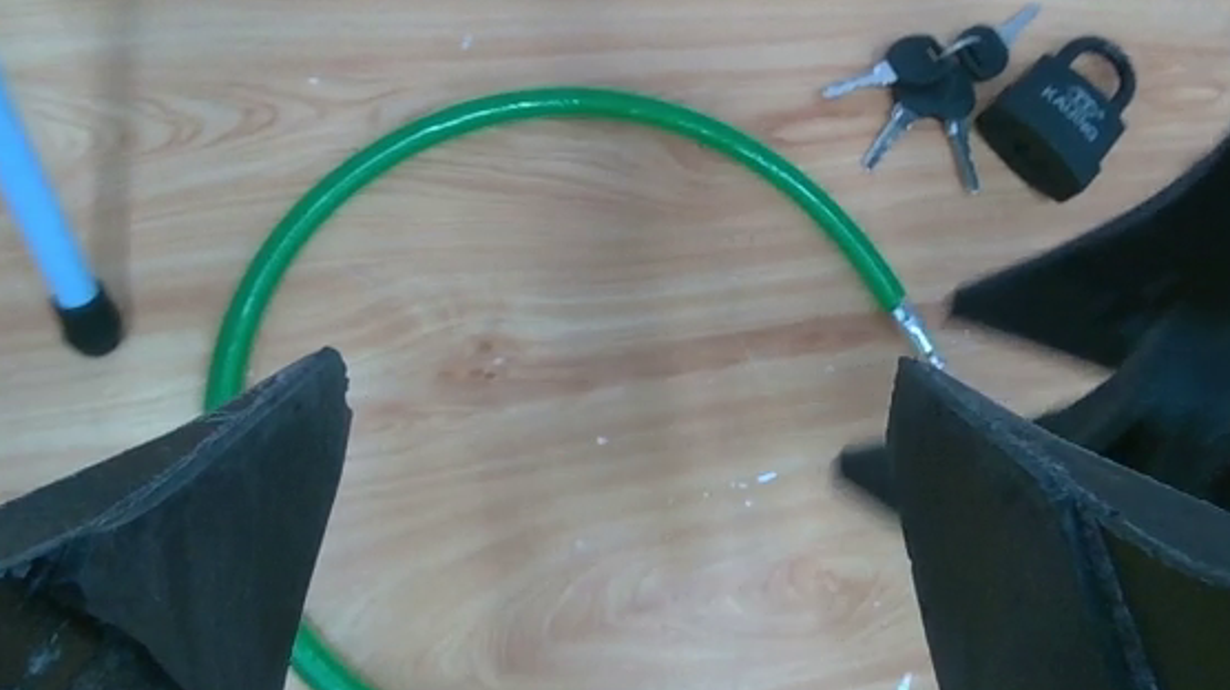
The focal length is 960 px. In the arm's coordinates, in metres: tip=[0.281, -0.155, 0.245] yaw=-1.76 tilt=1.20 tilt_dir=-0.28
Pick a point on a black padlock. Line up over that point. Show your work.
Black padlock: at (1047, 127)
Spot straight below the gripper: (482, 485)
Offset right in the picture ≈ 0.239 m
Offset up in the picture ≈ 0.161 m
Picture right, in the arm's axes = (cos(yaw), sin(yaw)) = (cos(-1.76), sin(-1.76)) = (-0.188, -0.982)
Picture up, in the arm's axes = (-sin(yaw), cos(yaw)) = (0.982, -0.188)
Move = offset right × picture right + offset up × picture up = 0.239 × (-0.188, -0.982) + 0.161 × (0.982, -0.188) = (0.113, -0.265) m
Target = tip + move = (0.281, -0.155) + (0.113, -0.265) = (0.394, -0.420) m
Length of the move = √(0.113² + (-0.265)²) = 0.288 m
Lined up to begin with (within 0.02 m)? 0.288 ≥ 0.02, so no
